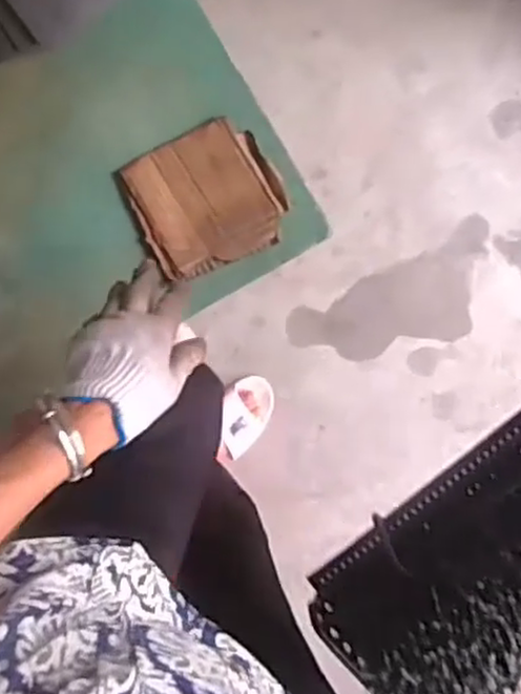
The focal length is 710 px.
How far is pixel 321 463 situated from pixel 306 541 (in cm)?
13.9

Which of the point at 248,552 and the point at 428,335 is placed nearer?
the point at 248,552

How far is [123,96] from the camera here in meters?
0.681

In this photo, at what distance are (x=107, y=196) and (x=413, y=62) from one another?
30.25 inches

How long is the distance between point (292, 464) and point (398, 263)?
42.4 centimetres

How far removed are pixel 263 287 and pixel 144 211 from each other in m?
0.641

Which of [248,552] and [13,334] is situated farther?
[248,552]

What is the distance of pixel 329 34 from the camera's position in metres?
1.217

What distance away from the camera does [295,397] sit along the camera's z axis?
1.394 meters

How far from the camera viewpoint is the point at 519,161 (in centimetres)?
134.7

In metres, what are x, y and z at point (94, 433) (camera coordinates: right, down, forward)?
(-0.111, 0.054, 0.474)

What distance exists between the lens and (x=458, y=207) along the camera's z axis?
138.2 cm

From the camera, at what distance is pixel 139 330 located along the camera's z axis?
21.05 inches

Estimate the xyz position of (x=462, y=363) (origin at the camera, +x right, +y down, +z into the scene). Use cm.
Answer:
(37.4, 1.7, 146.4)

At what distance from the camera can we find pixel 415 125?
1296mm

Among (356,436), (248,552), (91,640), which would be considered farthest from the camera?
(356,436)

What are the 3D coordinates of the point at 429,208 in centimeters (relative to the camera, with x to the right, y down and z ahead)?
(30.7, -26.7, 136.5)

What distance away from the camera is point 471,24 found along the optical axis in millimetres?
1217

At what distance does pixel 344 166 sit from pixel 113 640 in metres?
1.002

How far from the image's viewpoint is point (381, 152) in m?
1.300

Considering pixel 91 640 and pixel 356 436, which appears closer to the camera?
pixel 91 640

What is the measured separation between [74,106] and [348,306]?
0.802 metres

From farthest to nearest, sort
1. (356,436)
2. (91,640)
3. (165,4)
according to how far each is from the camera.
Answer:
(356,436) > (165,4) > (91,640)
